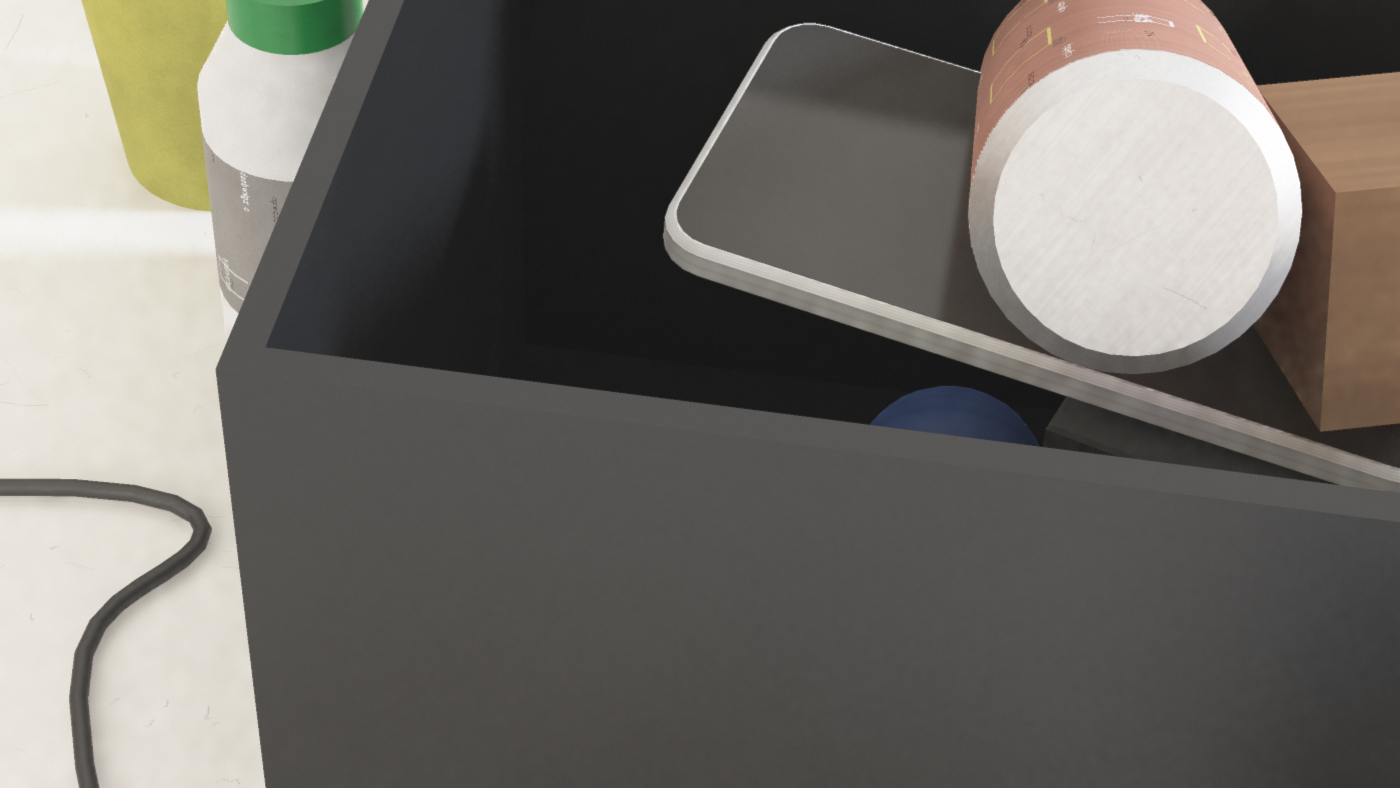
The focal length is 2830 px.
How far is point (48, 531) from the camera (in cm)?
63.2
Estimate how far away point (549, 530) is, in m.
0.436
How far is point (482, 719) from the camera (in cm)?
46.9
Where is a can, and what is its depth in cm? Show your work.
Location: (1128, 183)
Edges: (970, 187), (1299, 187)
Span in the image = 1299 - 970 = 329 px
Real span ~ 5.2 cm
Depth = focal length * real span / span in the image = 2830 * 5.2 / 329 = 44.7 cm
